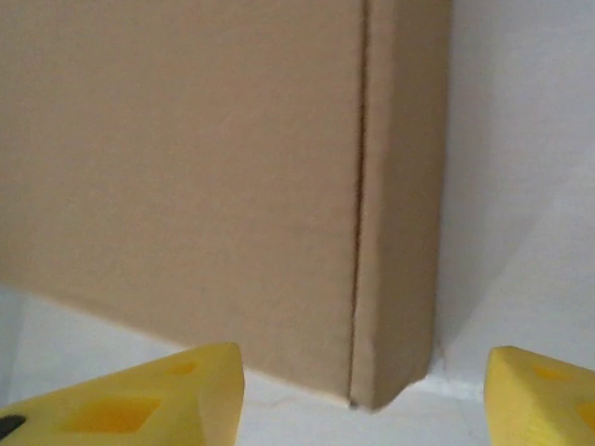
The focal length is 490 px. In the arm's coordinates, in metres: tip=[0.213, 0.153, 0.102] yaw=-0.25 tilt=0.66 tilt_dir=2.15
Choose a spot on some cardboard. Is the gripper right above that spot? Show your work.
Cardboard: pixel (205, 87)
Where the gripper would land: (492, 280)
Gap right in the picture: about -0.087 m
Gap up in the picture: about 0.067 m
Picture right, in the arm's axes = (cos(yaw), sin(yaw)) = (cos(-0.25), sin(-0.25)) = (0.969, -0.247)
Picture up, in the arm's axes = (-sin(yaw), cos(yaw)) = (0.247, 0.969)
Move = gap right * picture right + gap up * picture up = -0.087 * (0.969, -0.247) + 0.067 * (0.247, 0.969) = (-0.068, 0.086) m
Target = tip + move = (0.213, 0.153) + (-0.068, 0.086) = (0.145, 0.239) m
Distance to move = sqrt((-0.068)^2 + 0.086^2) = 0.110 m
Lined up (within 0.02 m)? 0.110 >= 0.02, so no
